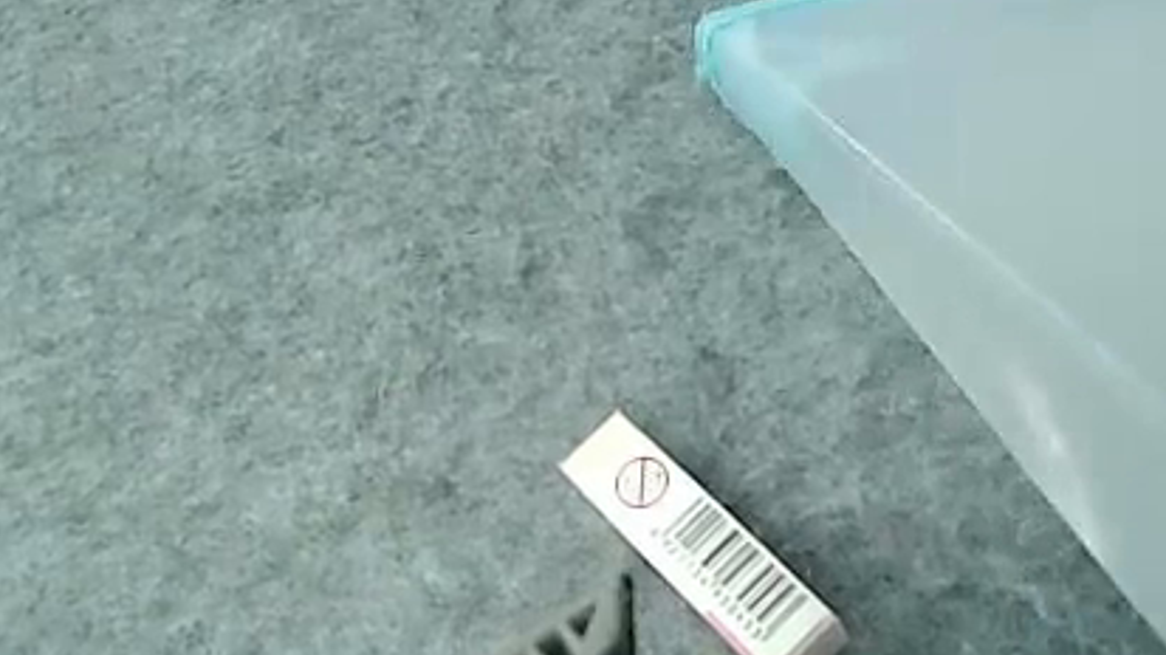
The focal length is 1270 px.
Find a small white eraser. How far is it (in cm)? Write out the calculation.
Pixel: (710, 554)
Edges: (672, 585), (738, 519)
Size in the image = sqrt((738 - 672)**2 + (585 - 519)**2) = 93 px
Actual size ~ 1.7 cm
Depth = focal length * actual size / size in the image = 1270 * 1.7 / 93 = 23.2 cm
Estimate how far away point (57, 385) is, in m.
0.297
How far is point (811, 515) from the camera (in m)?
0.247
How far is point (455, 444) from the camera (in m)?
0.270
